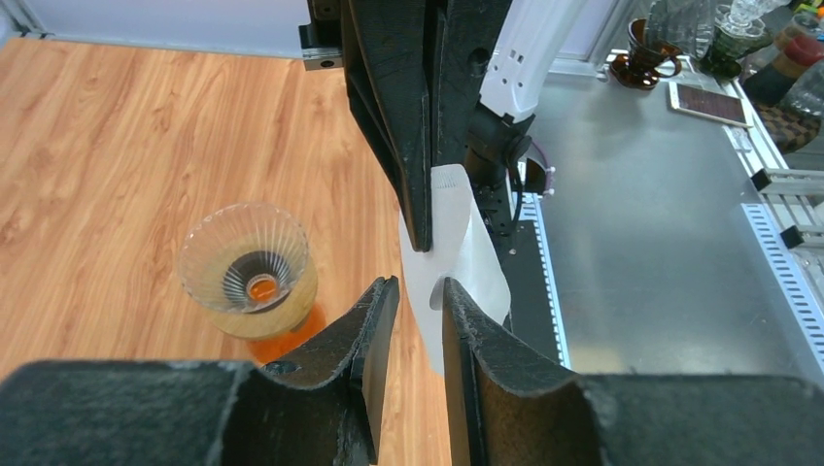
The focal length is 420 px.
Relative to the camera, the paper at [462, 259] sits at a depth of 16.7 centimetres.
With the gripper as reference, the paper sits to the right.
